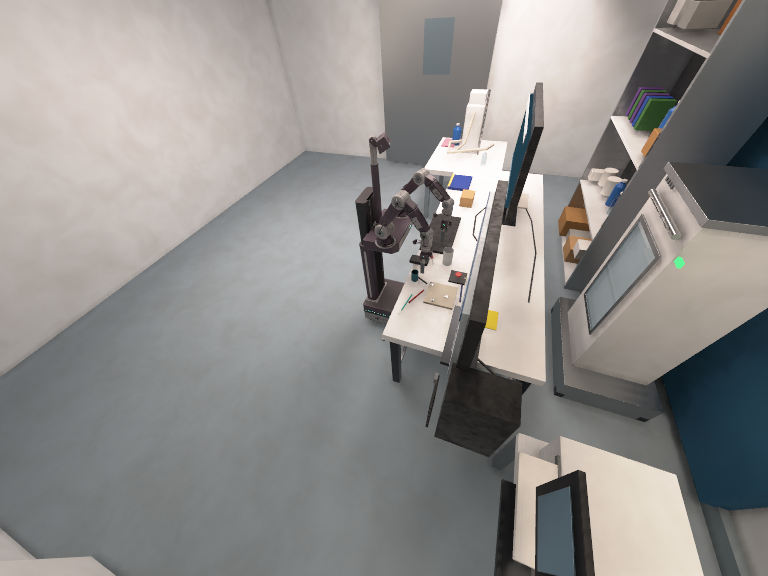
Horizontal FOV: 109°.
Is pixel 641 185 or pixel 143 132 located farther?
pixel 143 132

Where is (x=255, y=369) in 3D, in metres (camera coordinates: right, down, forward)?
(-1.157, 0.734, 2.469)

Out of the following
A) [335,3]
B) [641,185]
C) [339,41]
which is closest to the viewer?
[641,185]

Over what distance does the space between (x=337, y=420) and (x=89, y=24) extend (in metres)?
4.302

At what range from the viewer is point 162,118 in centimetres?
331.6

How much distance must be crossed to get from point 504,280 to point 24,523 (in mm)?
3633

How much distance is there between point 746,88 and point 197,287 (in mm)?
4689

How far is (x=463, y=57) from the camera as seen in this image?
3.797 metres

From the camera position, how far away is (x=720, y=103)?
161.0 centimetres

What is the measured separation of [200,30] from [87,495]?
4.979m

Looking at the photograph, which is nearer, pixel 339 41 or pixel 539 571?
pixel 539 571

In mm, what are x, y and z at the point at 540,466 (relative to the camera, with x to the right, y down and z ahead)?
(659, 752, 1156)

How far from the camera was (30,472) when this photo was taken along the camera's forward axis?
2013 mm

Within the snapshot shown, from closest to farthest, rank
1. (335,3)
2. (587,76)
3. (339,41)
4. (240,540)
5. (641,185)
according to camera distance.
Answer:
(240,540) → (641,185) → (587,76) → (335,3) → (339,41)

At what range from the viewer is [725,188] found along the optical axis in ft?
4.222

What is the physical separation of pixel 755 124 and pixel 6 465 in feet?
18.165

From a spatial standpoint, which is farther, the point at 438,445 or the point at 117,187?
the point at 117,187

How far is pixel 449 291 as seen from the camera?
1934 mm

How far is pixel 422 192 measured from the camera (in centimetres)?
441.5

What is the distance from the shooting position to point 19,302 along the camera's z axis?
257.4 centimetres

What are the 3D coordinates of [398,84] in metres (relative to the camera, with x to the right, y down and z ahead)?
(0.227, -3.189, 4.298)

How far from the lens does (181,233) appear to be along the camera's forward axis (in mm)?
3834

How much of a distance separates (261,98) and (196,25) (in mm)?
1182
